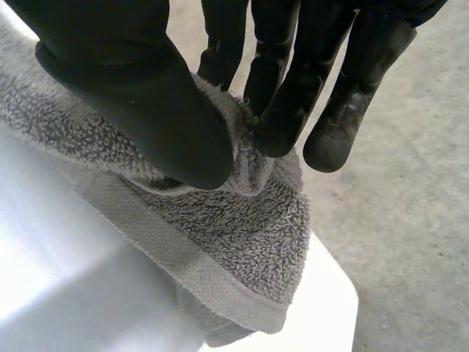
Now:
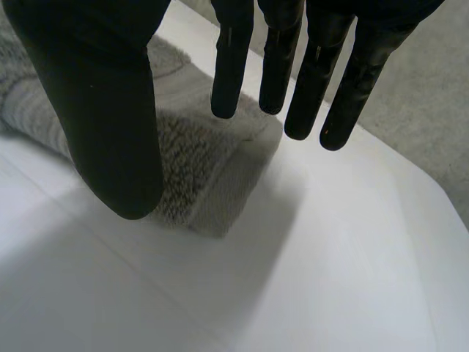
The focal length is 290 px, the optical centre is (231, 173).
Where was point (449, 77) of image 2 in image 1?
[381, 226]
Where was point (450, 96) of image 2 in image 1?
[379, 238]
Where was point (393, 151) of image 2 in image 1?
[332, 262]
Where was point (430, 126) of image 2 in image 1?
[363, 253]
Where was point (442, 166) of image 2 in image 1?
[365, 282]
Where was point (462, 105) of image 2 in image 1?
[386, 247]
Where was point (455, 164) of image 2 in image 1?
[374, 284]
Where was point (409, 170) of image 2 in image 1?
[337, 282]
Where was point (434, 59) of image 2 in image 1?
[374, 210]
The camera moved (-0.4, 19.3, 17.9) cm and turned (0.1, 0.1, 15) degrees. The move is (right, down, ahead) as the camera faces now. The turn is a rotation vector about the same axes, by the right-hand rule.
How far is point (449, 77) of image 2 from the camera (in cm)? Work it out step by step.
Match in image 1: (381, 226)
Lens distortion: small
Without the rotation = (381, 226) rotated by (-0.1, -0.1, -15) degrees = (389, 186)
Shift in y = 186 − 77 = 109 px
Pixels from centre = 186 − 173 = 13 px
Depth = (focal length × move down − pixels from centre × move ahead) / shift = (290 × 19.3 − 13 × 17.9) / 109 = (5597 − 232.7) / 109 = 5364.3 / 109 = 49.2 cm
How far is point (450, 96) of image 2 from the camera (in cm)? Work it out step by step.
Match in image 1: (379, 238)
Lens distortion: small
Without the rotation = (379, 238) rotated by (-0.1, -0.1, -15) degrees = (390, 198)
Shift in y = 198 − 96 = 102 px
Pixels from centre = 198 − 173 = 25 px
Depth = (focal length × move down − pixels from centre × move ahead) / shift = (290 × 19.3 − 25 × 17.9) / 102 = (5597 − 447.5) / 102 = 5149.5 / 102 = 50.5 cm
